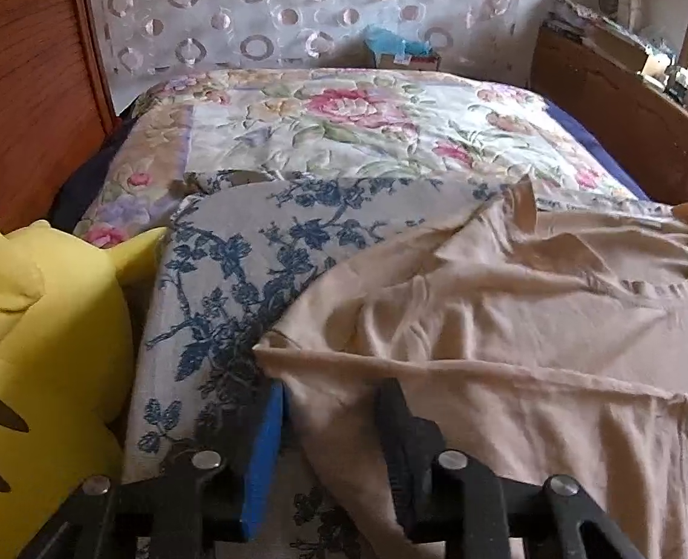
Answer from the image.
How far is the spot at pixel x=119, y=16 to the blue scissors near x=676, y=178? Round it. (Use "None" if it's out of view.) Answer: None
Depth estimate for the yellow plush toy, please. Round it. (Use "None" if it's out of view.) Answer: 8 in.
Depth check: which is nearer the camera, the spot at pixel x=244, y=282 or the spot at pixel x=153, y=202? Answer: The spot at pixel x=244, y=282.
Can you see the beige T-shirt? Answer: Yes.
